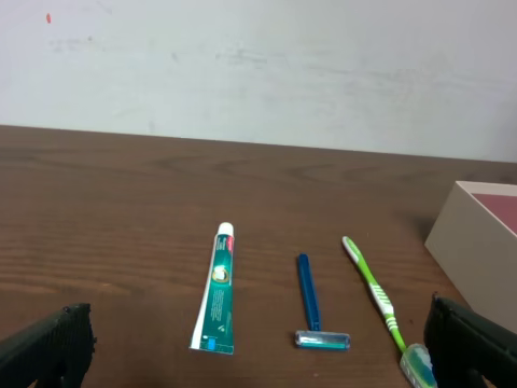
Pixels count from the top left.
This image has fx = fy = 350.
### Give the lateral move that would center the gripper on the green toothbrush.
right: 12.5 cm

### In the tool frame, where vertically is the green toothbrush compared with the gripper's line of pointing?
down: 15.9 cm

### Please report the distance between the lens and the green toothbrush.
26.3 cm

